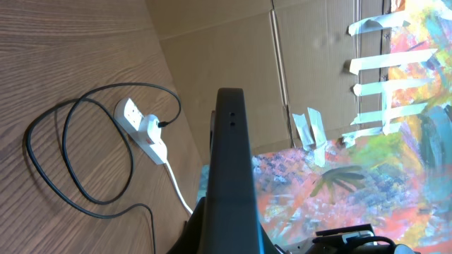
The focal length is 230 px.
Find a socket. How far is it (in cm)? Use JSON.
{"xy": [138, 124], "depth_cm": 51.6}
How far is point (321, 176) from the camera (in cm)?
117.4
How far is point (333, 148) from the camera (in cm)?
109.9
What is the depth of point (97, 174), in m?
0.389
